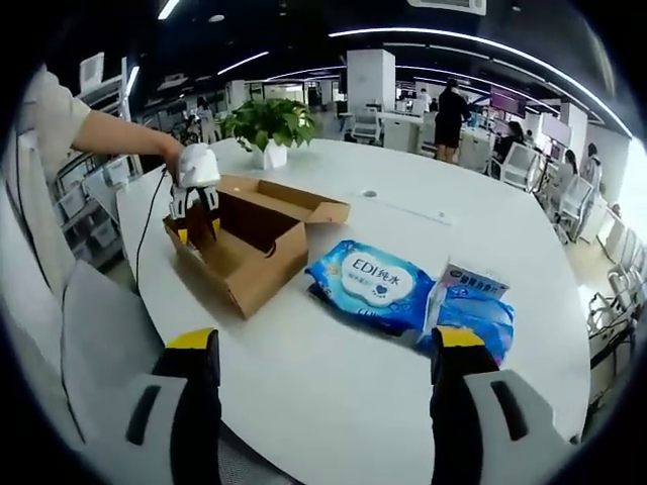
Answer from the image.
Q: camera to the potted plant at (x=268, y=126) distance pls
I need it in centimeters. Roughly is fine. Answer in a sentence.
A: Relative to the camera, the potted plant at (x=268, y=126) sits at a depth of 68 cm.
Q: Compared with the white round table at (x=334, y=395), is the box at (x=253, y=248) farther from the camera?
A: yes
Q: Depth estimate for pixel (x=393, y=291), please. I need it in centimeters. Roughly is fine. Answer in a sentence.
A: Measured from the camera, pixel (x=393, y=291) is 28 cm away.
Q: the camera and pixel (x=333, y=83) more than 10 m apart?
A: no
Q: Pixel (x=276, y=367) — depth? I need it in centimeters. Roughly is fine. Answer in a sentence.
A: The camera is separated from pixel (x=276, y=367) by 23 cm.
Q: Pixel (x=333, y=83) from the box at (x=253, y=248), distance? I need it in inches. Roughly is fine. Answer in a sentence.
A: The real-world distance between pixel (x=333, y=83) and the box at (x=253, y=248) is approximately 238 in.
